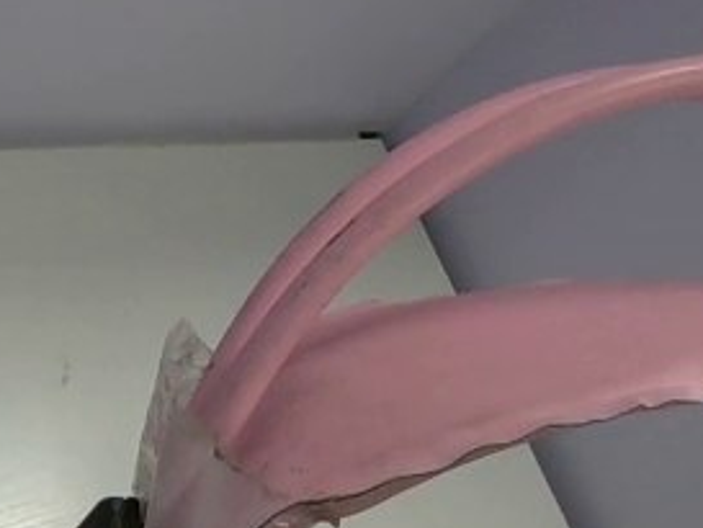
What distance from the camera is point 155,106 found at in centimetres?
82.4

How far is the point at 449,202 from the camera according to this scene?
103.8 cm

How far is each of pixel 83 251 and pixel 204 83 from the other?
0.570 feet

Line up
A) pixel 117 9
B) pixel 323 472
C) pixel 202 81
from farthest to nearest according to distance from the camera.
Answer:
pixel 202 81, pixel 117 9, pixel 323 472

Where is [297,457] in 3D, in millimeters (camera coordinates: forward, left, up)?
(117, 6, -23)

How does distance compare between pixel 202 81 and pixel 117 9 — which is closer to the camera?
pixel 117 9

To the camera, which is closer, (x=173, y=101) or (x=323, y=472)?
(x=323, y=472)

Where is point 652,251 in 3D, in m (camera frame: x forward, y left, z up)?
(0.901, -0.251, 0.008)

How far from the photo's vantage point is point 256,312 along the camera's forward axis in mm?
139

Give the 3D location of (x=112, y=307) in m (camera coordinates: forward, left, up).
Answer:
(0.745, 0.180, -0.032)

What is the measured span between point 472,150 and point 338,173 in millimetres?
848

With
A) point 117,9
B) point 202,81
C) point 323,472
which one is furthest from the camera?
point 202,81

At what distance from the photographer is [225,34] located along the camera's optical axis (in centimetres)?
78.3

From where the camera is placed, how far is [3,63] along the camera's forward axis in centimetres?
68.0

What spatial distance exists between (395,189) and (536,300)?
2.6 cm

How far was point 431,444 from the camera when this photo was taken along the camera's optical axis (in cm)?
12.1

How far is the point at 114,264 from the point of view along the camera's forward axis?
768mm

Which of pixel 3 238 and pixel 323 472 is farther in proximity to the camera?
pixel 3 238

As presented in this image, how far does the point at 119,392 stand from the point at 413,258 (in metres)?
0.381

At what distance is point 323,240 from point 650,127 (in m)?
0.796

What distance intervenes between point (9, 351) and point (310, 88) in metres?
0.385

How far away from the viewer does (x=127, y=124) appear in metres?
0.827

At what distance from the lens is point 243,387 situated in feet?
0.404
